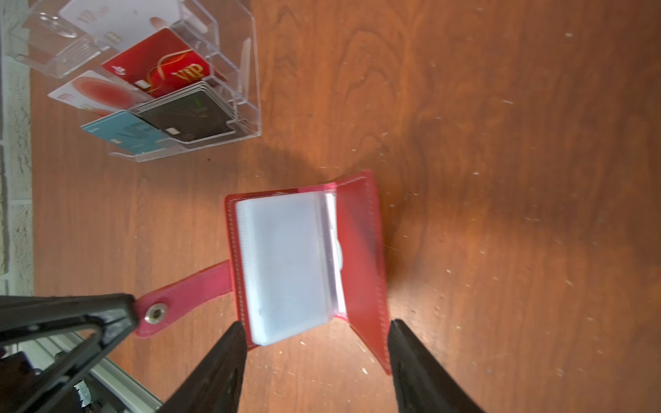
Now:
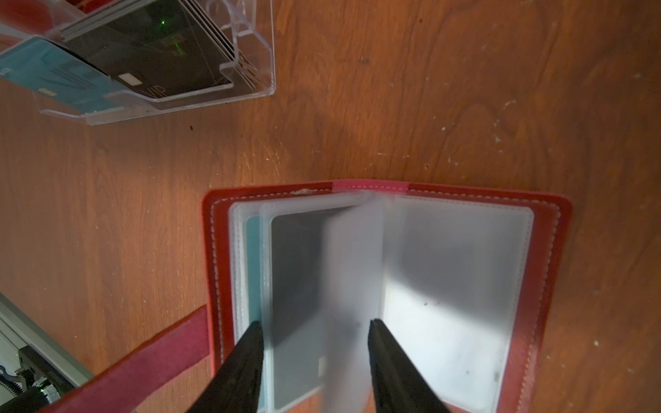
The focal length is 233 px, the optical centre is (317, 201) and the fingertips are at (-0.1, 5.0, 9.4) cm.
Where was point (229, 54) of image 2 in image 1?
[232, 115]
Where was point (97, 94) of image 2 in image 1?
[148, 141]
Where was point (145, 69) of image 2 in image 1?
[183, 125]
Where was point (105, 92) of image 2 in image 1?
[156, 139]
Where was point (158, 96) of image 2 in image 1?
[189, 140]
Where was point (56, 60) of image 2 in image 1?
[130, 122]
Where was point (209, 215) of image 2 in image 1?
[227, 207]
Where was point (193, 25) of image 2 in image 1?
[212, 102]
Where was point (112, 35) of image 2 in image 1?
[167, 108]
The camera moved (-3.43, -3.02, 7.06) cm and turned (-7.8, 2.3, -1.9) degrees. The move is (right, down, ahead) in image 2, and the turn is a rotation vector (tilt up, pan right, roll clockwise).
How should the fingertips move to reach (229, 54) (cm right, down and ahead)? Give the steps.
Match in image 1: (232, 115)
Lens distortion: small
With the camera's turn undone = (232, 115) rotated by (7.8, -2.3, 1.9) degrees = (219, 72)
Shift in y = 72 - 54 = 18 px
Pixels from centre = 72 - 201 = -129 px
Depth = (focal length * move down - pixels from centre * move ahead) / shift = (233 * (-3.02) - (-129) * 7.06) / 18 = (-703.66 - (-910.74)) / 18 = 207.08 / 18 = 11.5 cm
Right of the camera: about -4.3 cm
Down from the camera: about -6.8 cm
From the fingertips = (right, down, depth) - fingertips = (-4.3, -6.8, 11.5) - (-0.1, 5.0, 9.4) = (-4.2, -11.8, 2.1) cm
If I closed now, would that point be between the fingertips? no
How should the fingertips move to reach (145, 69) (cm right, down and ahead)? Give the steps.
Match in image 1: (183, 125)
Lens distortion: small
With the camera's turn undone = (183, 125) rotated by (7.8, -2.3, 1.9) degrees = (165, 80)
Shift in x = 165 - 145 = 20 px
Pixels from centre = 165 - 317 = -152 px
Depth = (focal length * move right - pixels from centre * move ahead) / shift = (233 * (-3.43) - (-152) * 7.06) / 20 = (-799.19 - (-1073.12)) / 20 = 273.93 / 20 = 13.7 cm
Right of the camera: about -10.1 cm
Down from the camera: about -7.3 cm
From the fingertips = (right, down, depth) - fingertips = (-10.1, -7.3, 13.7) - (-0.1, 5.0, 9.4) = (-10.0, -12.3, 4.3) cm
If I closed now, would that point be between the fingertips? no
